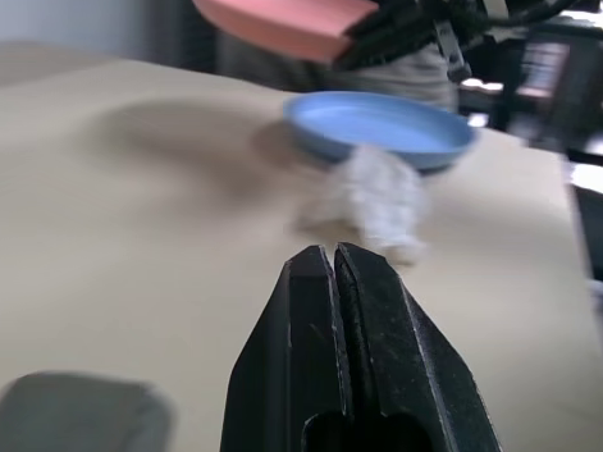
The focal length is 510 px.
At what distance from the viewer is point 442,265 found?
0.317 metres

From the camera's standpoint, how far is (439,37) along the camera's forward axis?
0.991ft

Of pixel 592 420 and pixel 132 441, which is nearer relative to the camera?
pixel 132 441

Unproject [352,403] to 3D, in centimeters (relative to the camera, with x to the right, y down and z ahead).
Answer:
(0.6, 2.2, 6.3)

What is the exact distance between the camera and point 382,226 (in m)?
0.299

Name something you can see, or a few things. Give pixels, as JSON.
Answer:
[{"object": "light blue plate", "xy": [380, 124]}]

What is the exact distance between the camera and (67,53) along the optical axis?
2.379 ft

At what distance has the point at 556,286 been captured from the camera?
313 mm

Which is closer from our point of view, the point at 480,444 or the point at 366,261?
the point at 480,444

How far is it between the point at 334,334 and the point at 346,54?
29.0 centimetres

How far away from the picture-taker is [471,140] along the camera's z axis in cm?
48.3

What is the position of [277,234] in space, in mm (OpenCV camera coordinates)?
(-16, 6, 323)

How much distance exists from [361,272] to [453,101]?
0.735 meters

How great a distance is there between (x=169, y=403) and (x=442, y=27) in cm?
24.9

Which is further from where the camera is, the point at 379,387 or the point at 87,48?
the point at 87,48

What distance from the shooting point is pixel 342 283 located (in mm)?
80

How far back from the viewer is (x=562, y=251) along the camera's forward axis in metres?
0.352

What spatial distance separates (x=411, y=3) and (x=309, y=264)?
266 millimetres
